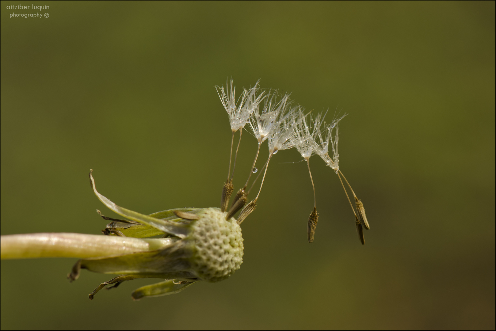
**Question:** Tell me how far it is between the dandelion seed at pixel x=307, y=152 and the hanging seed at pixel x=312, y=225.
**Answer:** approx 0.3 inches

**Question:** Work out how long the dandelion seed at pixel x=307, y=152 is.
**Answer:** Around 0.5 inches, longest side.

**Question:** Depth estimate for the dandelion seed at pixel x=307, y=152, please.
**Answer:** Roughly 2.1 inches.

